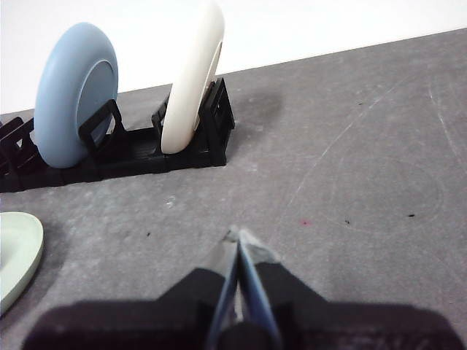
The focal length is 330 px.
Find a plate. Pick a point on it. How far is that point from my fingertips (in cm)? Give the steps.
Where the fingertips would meet: at (239, 237), depth: about 13.4 cm
Plate: at (80, 74), depth: about 38.6 cm
Forward = object depth - fingertip depth = 38.6 - 13.4 = 25.2 cm
Right of the fingertips: about -18.5 cm
Down from the fingertips: about -14.2 cm
Total distance = sqrt(forward^2 + right^2 + down^2) = sqrt(25.2^2 + (-18.5)^2 + (-14.2)^2) = 34.3 cm
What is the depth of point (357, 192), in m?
0.321
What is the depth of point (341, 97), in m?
0.514
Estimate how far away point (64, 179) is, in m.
0.458
